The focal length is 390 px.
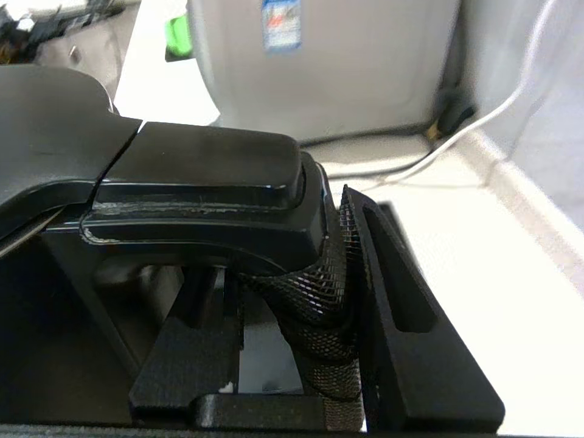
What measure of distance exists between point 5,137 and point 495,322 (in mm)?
462

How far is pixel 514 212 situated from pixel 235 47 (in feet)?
1.380

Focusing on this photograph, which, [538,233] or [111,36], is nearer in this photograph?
[538,233]

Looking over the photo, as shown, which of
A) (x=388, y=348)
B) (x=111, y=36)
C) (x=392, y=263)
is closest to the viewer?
(x=388, y=348)

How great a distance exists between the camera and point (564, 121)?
448mm

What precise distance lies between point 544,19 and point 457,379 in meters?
0.503

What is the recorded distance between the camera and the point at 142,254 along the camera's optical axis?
8.6 centimetres

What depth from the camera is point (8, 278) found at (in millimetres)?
78

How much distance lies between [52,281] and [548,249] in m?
0.537

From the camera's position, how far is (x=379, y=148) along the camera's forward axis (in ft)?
2.101

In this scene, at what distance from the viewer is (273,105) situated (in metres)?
0.567

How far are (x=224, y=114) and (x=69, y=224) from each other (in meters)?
0.501

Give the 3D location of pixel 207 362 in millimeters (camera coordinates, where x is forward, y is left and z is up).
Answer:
(74, 16, -27)

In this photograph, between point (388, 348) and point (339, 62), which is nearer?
point (388, 348)

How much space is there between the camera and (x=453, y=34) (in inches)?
22.84

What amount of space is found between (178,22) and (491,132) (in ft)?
2.835

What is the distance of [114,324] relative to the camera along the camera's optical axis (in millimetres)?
101

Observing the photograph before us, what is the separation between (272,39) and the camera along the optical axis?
50.3 centimetres

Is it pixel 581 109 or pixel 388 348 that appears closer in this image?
pixel 388 348

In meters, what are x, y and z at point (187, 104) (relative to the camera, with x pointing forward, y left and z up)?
(0.771, 0.208, 0.227)

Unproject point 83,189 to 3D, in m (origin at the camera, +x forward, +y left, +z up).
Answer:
(0.080, 0.044, 0.006)

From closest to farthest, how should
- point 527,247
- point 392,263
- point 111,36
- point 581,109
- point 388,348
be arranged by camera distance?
point 388,348, point 392,263, point 581,109, point 527,247, point 111,36

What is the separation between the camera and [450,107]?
0.619 m
